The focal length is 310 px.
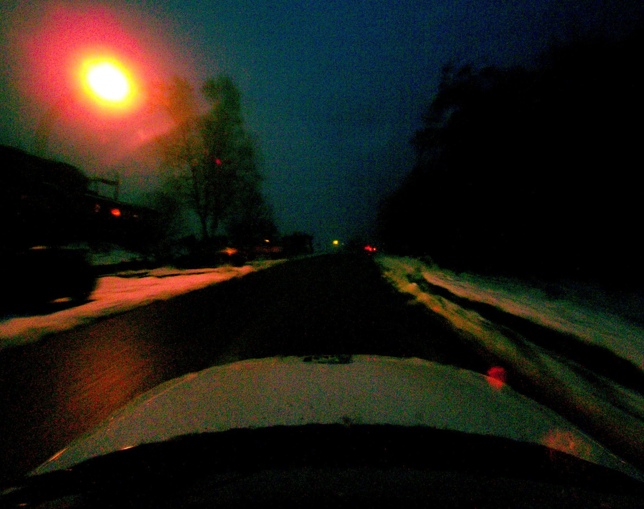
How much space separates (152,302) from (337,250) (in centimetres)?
5631

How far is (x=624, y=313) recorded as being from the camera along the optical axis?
604cm

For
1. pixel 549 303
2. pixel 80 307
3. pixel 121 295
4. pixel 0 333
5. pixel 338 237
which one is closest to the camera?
pixel 0 333

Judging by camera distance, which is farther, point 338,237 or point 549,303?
point 338,237

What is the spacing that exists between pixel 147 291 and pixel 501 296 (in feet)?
31.2

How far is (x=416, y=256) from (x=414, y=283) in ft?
42.0

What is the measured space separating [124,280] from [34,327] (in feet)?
29.5

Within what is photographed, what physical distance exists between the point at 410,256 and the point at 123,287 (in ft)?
59.8

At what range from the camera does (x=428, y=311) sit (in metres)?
6.55

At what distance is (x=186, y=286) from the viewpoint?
1017 centimetres

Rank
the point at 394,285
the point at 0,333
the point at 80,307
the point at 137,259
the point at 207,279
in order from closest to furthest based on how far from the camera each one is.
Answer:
1. the point at 0,333
2. the point at 80,307
3. the point at 394,285
4. the point at 207,279
5. the point at 137,259

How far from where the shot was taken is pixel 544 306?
18.8 feet

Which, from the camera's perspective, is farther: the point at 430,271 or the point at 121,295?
the point at 430,271

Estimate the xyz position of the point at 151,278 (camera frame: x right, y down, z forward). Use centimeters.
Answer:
(-747, 103, 1362)

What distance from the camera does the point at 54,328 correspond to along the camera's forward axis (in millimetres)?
5474

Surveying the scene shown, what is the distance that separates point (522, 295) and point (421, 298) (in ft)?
7.16

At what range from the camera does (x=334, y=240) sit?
6371 centimetres

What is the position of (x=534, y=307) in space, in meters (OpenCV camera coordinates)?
(3.93, 0.95, 5.68)

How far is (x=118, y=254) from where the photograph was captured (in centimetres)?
1894

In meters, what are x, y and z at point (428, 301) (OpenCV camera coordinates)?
(2.46, 1.04, 7.05)

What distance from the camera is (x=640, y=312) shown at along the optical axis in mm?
6941

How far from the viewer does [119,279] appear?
544 inches

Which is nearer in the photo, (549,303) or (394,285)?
(549,303)
